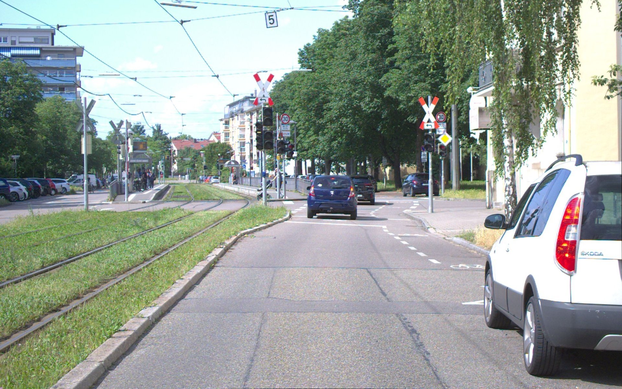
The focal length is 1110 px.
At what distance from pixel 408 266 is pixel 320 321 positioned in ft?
23.4

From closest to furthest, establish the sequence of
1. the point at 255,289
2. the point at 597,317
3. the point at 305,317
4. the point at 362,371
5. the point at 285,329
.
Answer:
1. the point at 597,317
2. the point at 362,371
3. the point at 285,329
4. the point at 305,317
5. the point at 255,289

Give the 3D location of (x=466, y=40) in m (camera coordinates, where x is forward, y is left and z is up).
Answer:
(19.09, -2.71, 2.56)

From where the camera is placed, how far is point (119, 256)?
19811 millimetres

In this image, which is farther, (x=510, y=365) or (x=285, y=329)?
(x=285, y=329)

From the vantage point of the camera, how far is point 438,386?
26.4 ft

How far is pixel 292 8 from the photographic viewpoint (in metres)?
29.1

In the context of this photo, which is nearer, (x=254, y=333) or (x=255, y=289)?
(x=254, y=333)

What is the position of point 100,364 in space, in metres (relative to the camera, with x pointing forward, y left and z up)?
(8.38, 1.58, -1.30)

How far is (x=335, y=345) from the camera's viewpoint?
9.80 meters

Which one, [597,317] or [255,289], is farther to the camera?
[255,289]

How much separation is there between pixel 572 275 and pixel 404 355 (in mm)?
2087

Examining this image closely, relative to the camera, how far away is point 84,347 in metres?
9.24

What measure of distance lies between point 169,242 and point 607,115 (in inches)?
540

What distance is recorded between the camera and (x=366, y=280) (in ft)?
51.6

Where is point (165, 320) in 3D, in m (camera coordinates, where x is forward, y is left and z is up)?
(11.28, 1.46, -1.31)

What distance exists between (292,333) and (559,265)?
342 cm

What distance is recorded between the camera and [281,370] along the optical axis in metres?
8.65

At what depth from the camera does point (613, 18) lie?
30.5m

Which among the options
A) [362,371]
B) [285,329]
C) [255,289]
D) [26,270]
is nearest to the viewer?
[362,371]

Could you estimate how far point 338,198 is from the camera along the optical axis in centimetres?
3743

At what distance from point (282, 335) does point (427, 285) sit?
17.1 ft

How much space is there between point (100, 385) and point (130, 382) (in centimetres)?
30
